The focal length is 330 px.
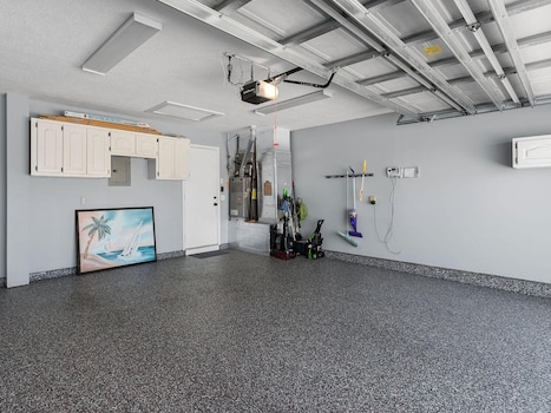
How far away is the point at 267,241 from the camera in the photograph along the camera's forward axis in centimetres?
703

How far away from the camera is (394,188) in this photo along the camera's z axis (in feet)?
19.3

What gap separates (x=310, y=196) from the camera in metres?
7.01

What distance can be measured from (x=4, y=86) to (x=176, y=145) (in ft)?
8.84

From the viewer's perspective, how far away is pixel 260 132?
7116mm

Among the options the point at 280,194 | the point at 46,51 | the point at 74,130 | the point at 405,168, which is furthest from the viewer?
the point at 280,194

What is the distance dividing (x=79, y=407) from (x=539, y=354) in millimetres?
3505

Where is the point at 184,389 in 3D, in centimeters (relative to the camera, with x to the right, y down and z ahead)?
(-62, 124, 220)

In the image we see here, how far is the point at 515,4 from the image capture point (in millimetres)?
2348

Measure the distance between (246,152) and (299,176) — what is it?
4.25 ft

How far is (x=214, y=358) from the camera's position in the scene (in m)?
2.65

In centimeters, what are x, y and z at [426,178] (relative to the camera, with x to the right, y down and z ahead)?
(238, -45, 555)

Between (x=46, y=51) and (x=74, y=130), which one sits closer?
(x=46, y=51)

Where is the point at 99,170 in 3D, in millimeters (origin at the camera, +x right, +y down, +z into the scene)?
(-2803, -573, 5026)

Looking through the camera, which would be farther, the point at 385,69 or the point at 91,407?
the point at 385,69

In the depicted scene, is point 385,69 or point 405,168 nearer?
point 385,69

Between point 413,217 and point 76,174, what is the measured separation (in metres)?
5.41

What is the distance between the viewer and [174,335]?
304cm

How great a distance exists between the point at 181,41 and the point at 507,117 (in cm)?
445

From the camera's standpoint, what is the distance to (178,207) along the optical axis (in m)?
6.63

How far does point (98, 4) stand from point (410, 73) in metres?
2.81

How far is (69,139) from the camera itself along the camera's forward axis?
472 centimetres

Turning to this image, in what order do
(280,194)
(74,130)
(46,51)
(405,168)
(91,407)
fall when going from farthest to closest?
(280,194), (405,168), (74,130), (46,51), (91,407)
